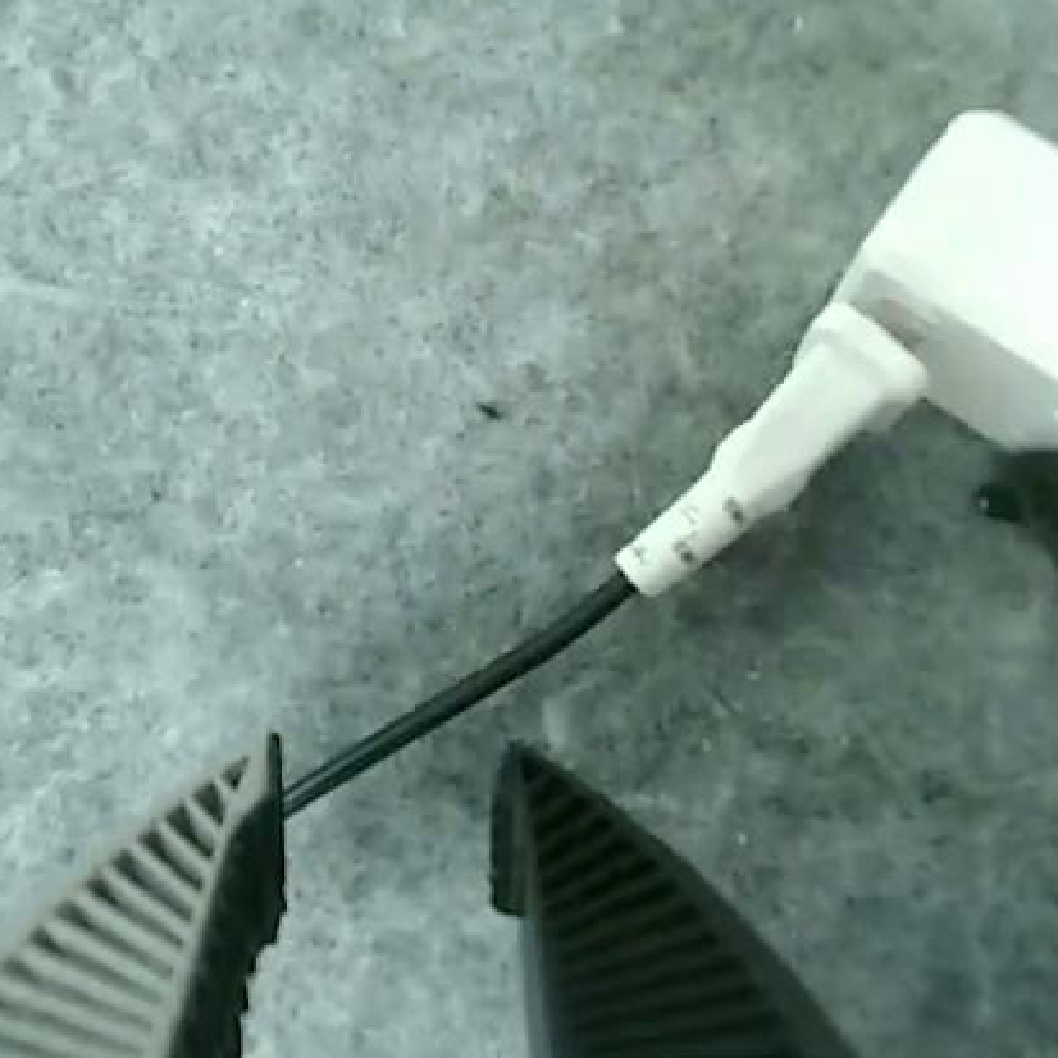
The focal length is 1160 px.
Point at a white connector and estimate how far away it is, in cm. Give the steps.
Location: (851, 382)
Opposite edges: (680, 581), (888, 334)
Apparent size = √((888 - 680)² + (581 - 334)²) = 323 px
Real size ≈ 3.5 cm
Distance from the camera = focal length × real size / apparent size = 1160 × 3.5 / 323 = 12.6 cm
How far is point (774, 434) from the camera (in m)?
0.131
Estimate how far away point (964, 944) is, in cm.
14.3
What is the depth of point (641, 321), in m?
0.153
